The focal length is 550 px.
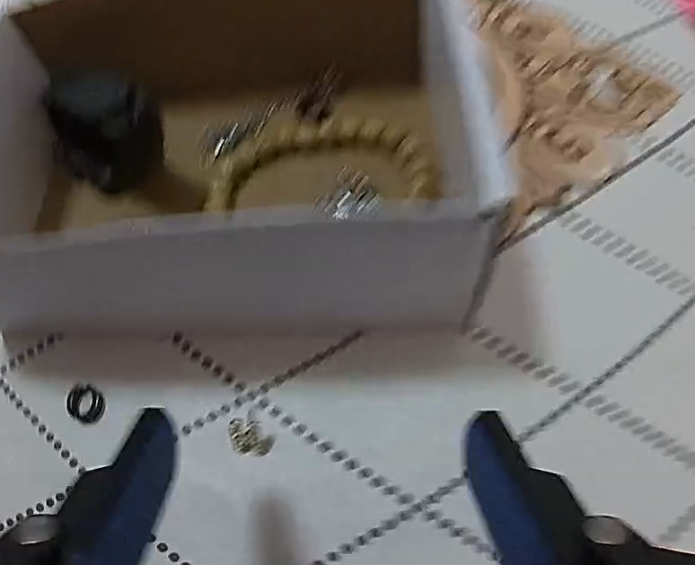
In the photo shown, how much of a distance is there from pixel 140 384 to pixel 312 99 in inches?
5.19

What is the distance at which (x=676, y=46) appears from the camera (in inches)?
9.14

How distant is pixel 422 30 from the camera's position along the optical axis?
0.663ft

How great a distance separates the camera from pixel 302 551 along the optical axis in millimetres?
150

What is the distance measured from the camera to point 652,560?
0.06 metres

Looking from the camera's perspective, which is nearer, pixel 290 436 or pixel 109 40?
pixel 290 436

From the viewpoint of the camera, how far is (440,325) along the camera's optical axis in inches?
6.92

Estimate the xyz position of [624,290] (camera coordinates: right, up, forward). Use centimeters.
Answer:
(9.8, -0.3, 17.9)

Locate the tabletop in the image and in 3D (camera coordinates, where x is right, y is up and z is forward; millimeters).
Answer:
(593, 348), at (82, -22, 170)

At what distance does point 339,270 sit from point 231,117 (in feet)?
0.38

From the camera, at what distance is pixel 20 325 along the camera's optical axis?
0.582 ft

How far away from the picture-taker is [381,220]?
118 mm

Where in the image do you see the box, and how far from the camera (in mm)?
(189,263), 134 mm

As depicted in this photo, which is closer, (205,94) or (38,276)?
(38,276)

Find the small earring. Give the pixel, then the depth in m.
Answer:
(248, 436), 0.167 m

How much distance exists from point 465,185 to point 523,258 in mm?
49

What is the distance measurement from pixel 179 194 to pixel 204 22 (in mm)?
70

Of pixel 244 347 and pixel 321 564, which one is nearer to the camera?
pixel 321 564

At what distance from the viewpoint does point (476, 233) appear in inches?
4.82

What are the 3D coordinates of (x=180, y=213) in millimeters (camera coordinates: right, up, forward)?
(-64, 26, 205)
